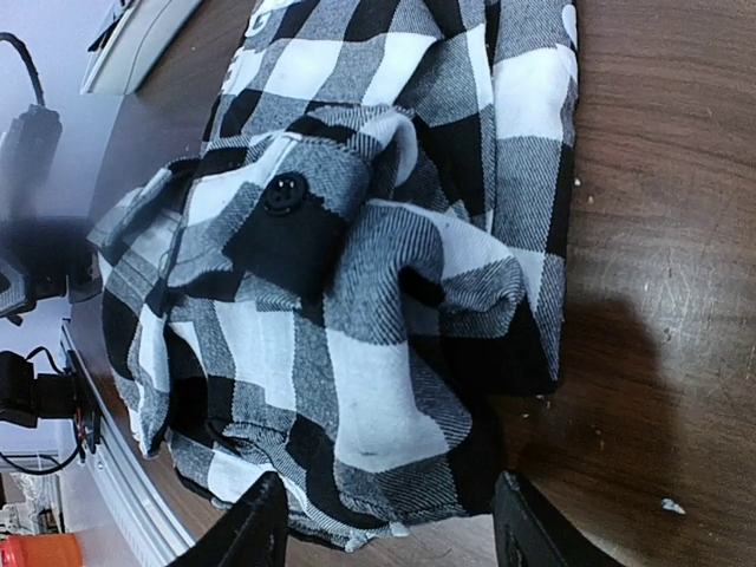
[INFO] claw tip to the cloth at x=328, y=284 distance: 0.056 m
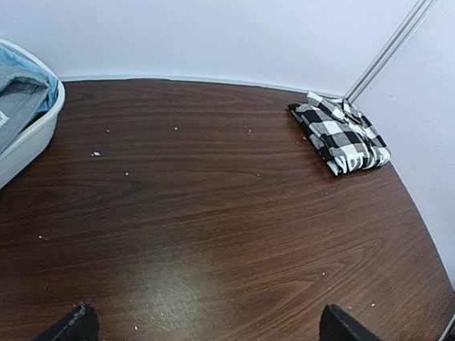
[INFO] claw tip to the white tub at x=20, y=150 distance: 0.283 m
